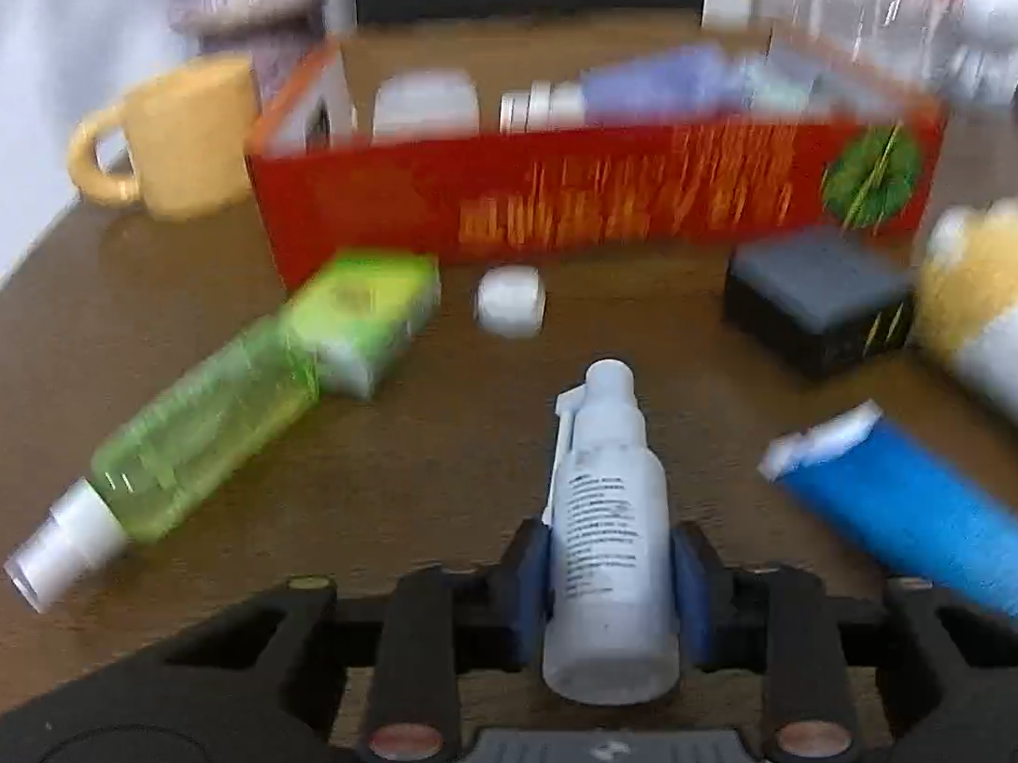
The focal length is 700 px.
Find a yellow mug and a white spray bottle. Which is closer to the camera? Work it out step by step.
Yellow mug: at (172, 138), depth ≈ 33.3 cm
White spray bottle: at (606, 530), depth ≈ 13.1 cm
Depths: 13.1 < 33.3
Closer to the camera: white spray bottle
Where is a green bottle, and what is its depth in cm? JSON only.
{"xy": [190, 428], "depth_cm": 19.1}
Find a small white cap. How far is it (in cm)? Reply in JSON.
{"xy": [510, 301], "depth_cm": 27.5}
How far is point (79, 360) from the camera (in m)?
0.254
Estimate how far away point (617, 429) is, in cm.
15.7
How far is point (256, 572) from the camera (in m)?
0.179
